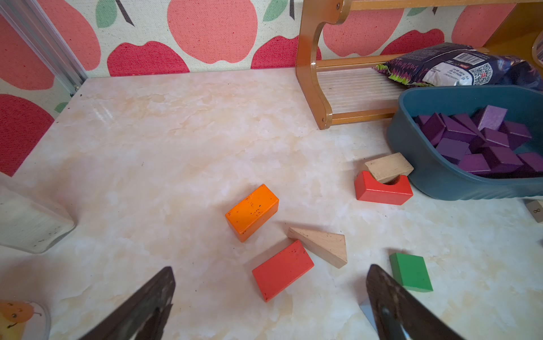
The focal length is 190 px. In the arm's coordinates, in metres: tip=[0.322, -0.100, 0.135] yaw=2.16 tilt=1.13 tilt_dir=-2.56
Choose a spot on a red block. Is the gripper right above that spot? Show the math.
Red block: at (282, 269)
Spot straight below the gripper: (266, 297)
Offset right in the image ≈ 0.016 m
Offset up in the image ≈ 0.023 m
Image right, in the arm's axes = (cos(yaw), sin(yaw)) = (cos(2.16), sin(2.16)) = (-0.556, 0.831)
Image up, in the arm's axes = (-sin(yaw), cos(yaw)) = (-0.831, -0.556)
Move = offset right × image right + offset up × image up = 0.016 × (-0.556, 0.831) + 0.023 × (-0.831, -0.556) = (-0.028, 0.001) m
New position = tip + move = (0.322, -0.100) + (-0.028, 0.001) = (0.294, -0.099) m
Distance to move = √((-0.028)² + 0.001²) = 0.028 m
Lined up (within 0.02 m)? 0.028 ≥ 0.02, so no
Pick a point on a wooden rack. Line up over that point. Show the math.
Wooden rack: at (306, 73)
Spot straight below the gripper: (266, 297)
Offset right in the image ≈ 0.076 m
Offset up in the image ≈ 0.337 m
Image right, in the arm's axes = (cos(yaw), sin(yaw)) = (cos(2.16), sin(2.16)) = (-0.556, 0.831)
Image up, in the arm's axes = (-sin(yaw), cos(yaw)) = (-0.831, -0.556)
Move = offset right × image right + offset up × image up = 0.076 × (-0.556, 0.831) + 0.337 × (-0.831, -0.556) = (-0.322, -0.124) m
New position = tip + move = (0.322, -0.100) + (-0.322, -0.124) = (0.000, -0.224) m
Distance to move = √((-0.322)² + (-0.124)²) = 0.345 m
Already lined up (within 0.02 m)? 0.345 ≥ 0.02, so no
